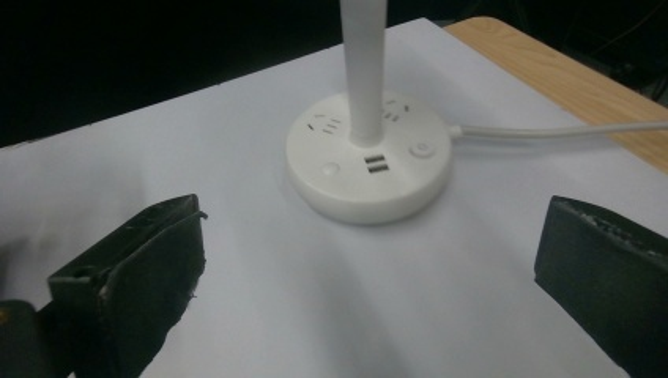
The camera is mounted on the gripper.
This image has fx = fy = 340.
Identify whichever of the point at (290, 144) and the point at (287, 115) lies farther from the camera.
The point at (287, 115).

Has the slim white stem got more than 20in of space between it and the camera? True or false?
False.

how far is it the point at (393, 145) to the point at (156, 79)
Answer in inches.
12.5in.

